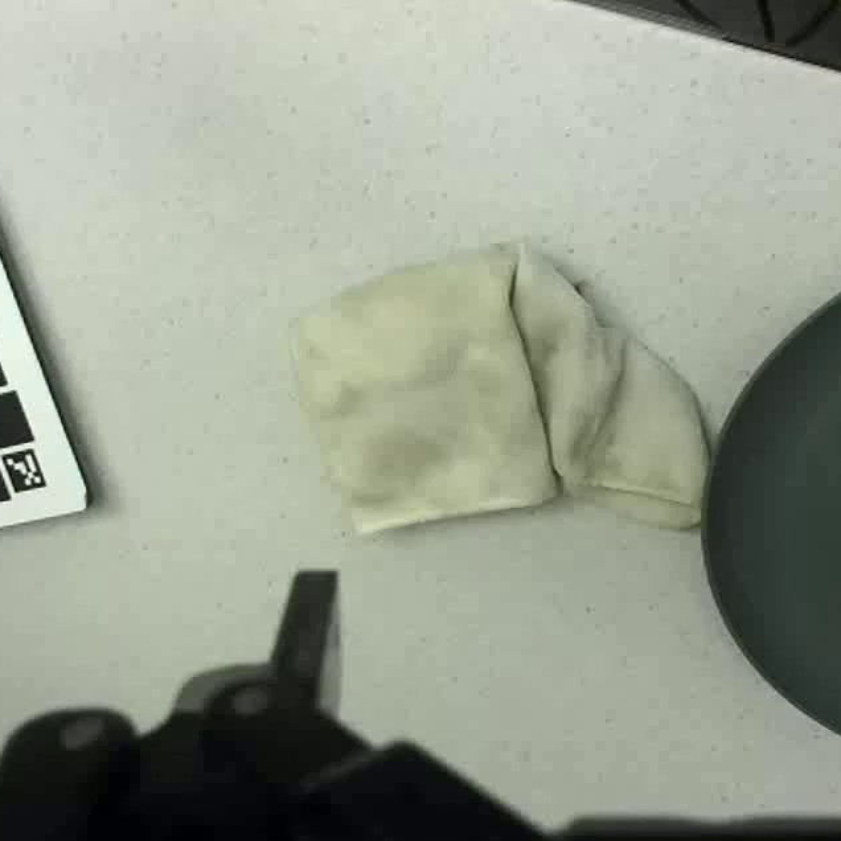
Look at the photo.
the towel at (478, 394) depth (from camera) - 17.9in
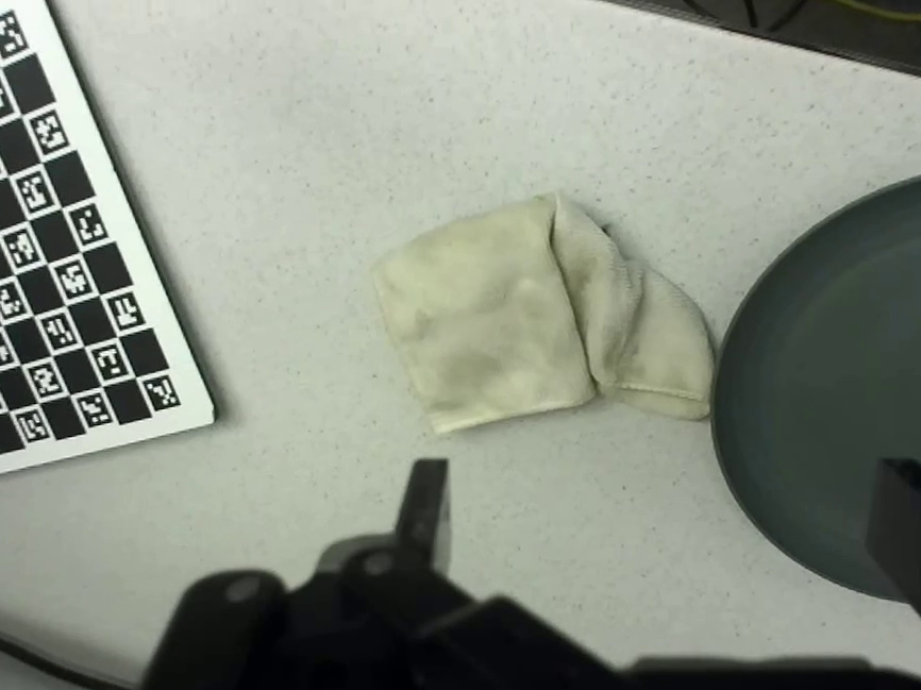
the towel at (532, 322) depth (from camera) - 17.8in
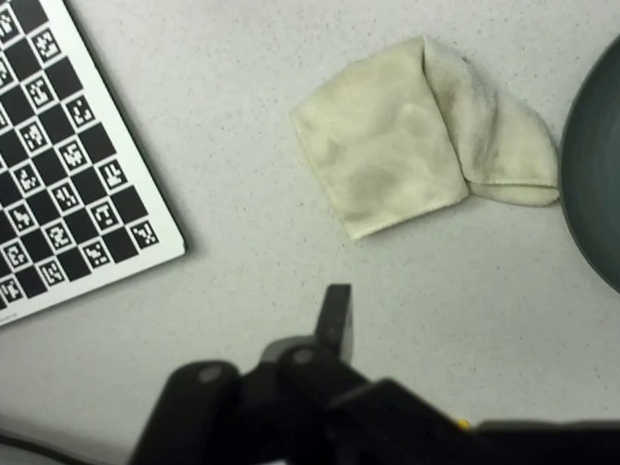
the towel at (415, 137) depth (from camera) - 16.0in
